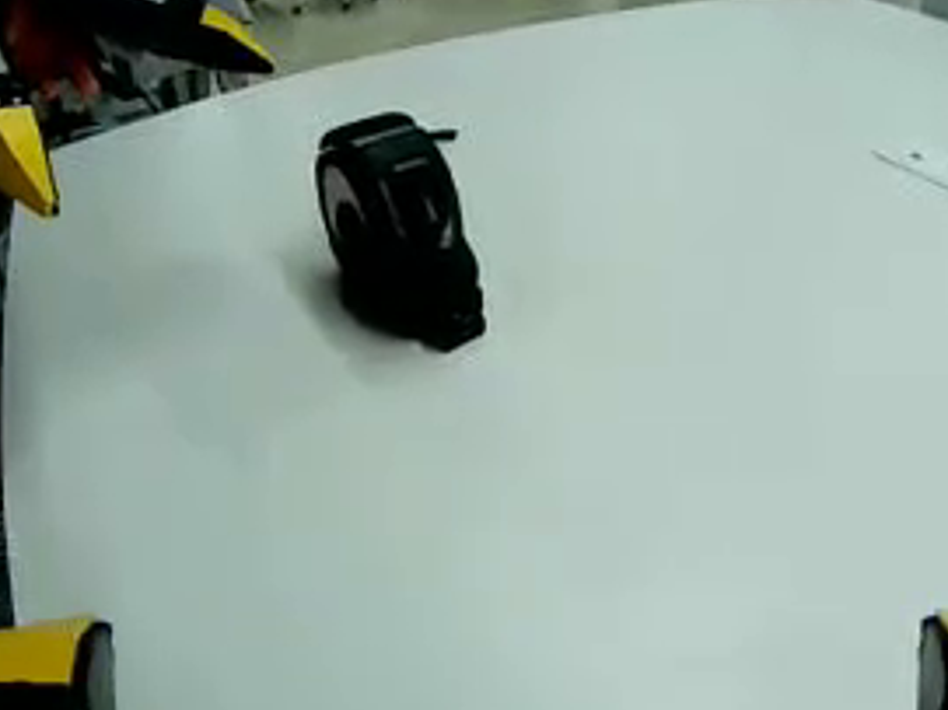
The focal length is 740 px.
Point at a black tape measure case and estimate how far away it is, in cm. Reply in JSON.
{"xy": [379, 169], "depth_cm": 30.7}
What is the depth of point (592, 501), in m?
0.252
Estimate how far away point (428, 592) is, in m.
0.221
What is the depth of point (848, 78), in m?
0.650
